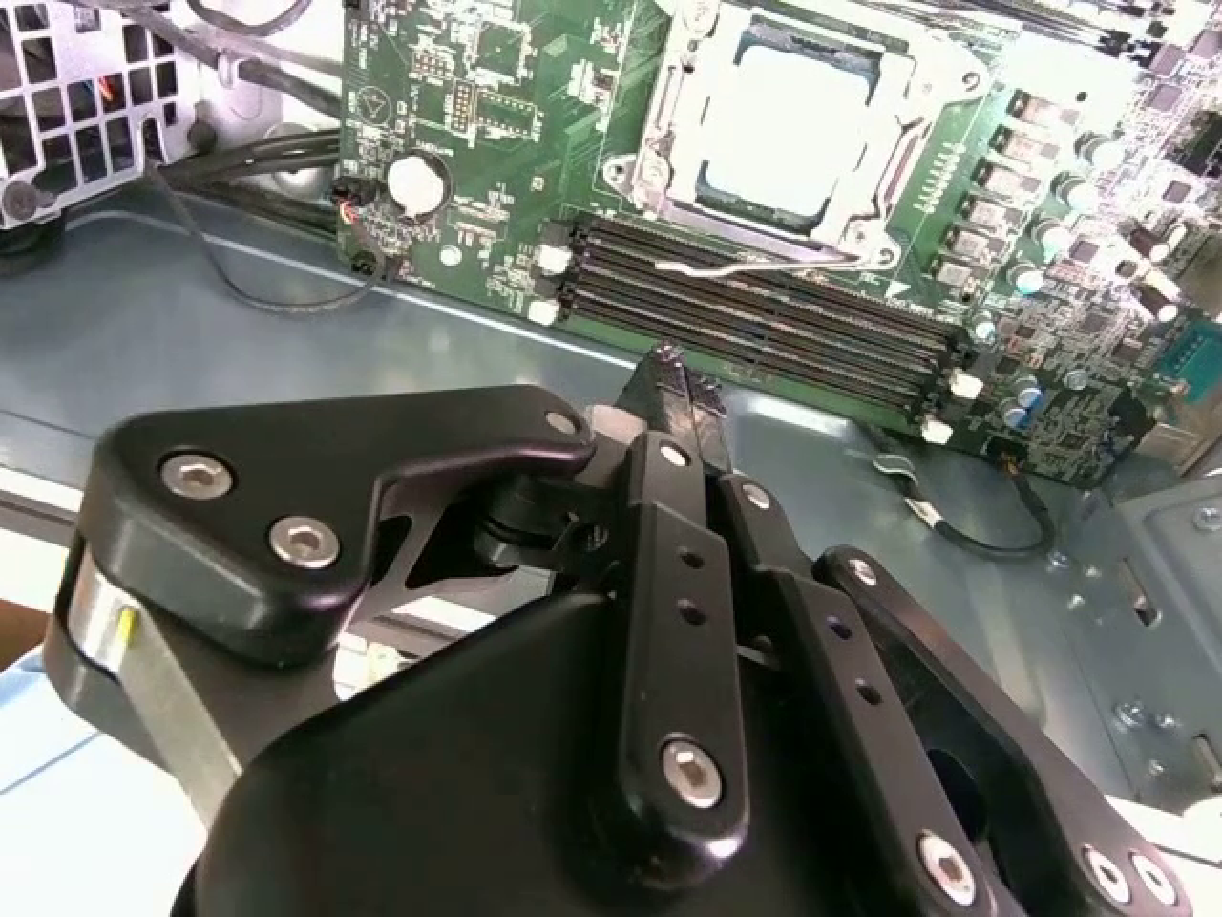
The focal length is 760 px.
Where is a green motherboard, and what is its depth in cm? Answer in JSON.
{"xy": [902, 214], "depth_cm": 24.5}
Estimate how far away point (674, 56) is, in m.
0.225
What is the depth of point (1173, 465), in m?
0.251
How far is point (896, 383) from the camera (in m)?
0.276
